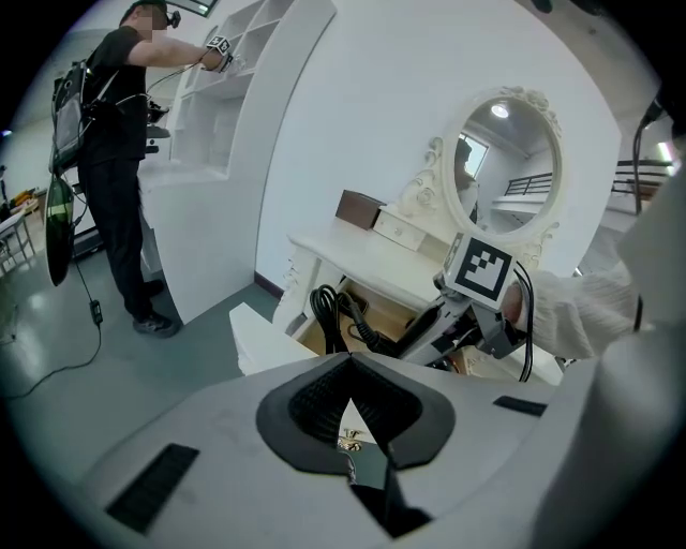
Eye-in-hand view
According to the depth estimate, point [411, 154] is 20.5 inches from the camera.
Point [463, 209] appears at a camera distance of 20.3 inches.
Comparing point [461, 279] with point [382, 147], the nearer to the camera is point [461, 279].
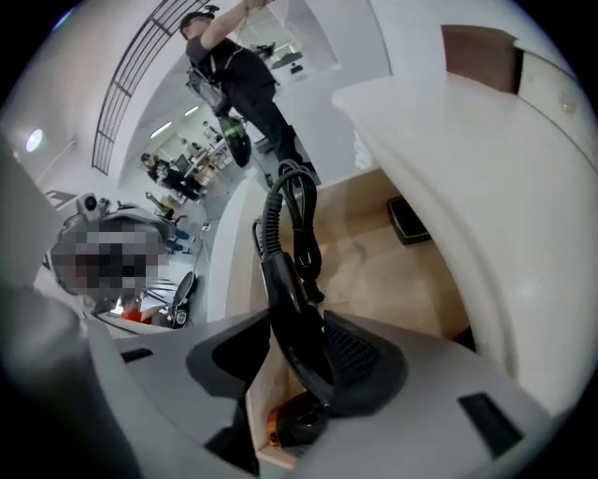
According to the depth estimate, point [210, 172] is 108.0 inches from the camera.
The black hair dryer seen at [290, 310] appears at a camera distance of 3.7 inches.
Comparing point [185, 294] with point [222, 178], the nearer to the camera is point [185, 294].
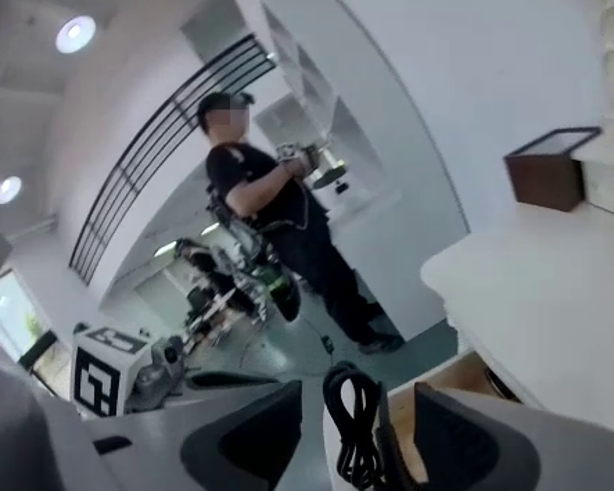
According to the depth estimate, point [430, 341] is 36.7 inches from the camera.
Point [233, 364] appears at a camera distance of 92.3 inches.
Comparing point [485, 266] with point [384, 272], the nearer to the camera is point [485, 266].
